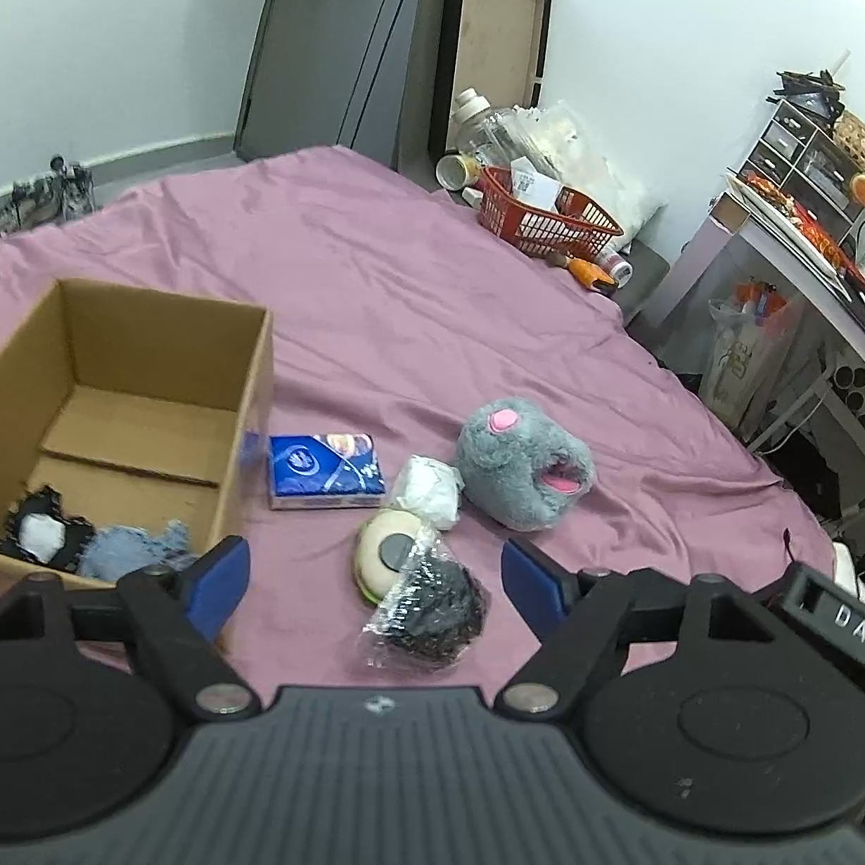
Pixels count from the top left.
Q: Horizontally, relative to the flat blue pack, is the frayed pale-blue cloth at 138,549 left or right in the picture? Return JSON.
A: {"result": "left"}
Q: Relative position in the image: is the fluffy grey plush right or left of the frayed pale-blue cloth at 138,549? Return JSON.
A: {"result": "right"}
Q: Which side of the small white crumpled wad is the frayed pale-blue cloth at 138,549 on in the image, left or right? Return JSON.
A: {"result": "left"}
